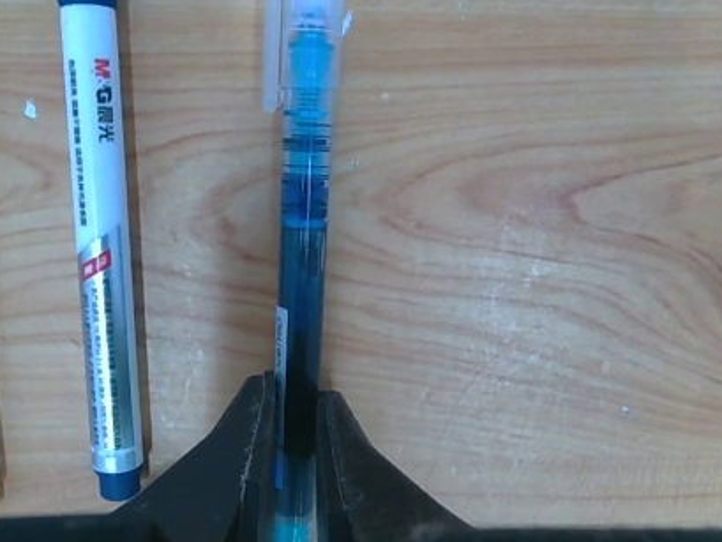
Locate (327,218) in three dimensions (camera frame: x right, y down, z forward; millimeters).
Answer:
(-7, -10, 139)

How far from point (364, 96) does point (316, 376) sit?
0.06 m

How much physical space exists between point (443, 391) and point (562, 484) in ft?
0.12

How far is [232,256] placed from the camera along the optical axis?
0.472ft

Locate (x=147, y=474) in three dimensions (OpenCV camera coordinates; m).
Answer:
(-0.049, 0.046, 0.151)

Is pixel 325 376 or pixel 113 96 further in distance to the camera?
pixel 325 376

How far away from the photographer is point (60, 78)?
0.444 feet

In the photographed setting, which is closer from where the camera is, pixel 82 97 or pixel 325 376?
pixel 82 97

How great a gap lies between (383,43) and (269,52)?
0.89 inches

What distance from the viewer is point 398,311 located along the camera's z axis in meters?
0.15

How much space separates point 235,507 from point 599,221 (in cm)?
10.1

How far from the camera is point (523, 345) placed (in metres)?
0.15

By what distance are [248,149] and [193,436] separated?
6.4 cm

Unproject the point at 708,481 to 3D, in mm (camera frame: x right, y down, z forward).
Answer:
(79, 48, 161)

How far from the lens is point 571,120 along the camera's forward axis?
14.4 cm

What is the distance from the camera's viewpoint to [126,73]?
0.14 meters

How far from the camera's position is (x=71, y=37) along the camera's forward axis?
125 mm

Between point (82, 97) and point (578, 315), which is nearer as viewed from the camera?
point (82, 97)

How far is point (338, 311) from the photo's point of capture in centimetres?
14.8

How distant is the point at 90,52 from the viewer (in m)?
0.13

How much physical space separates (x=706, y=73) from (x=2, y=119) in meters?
0.14
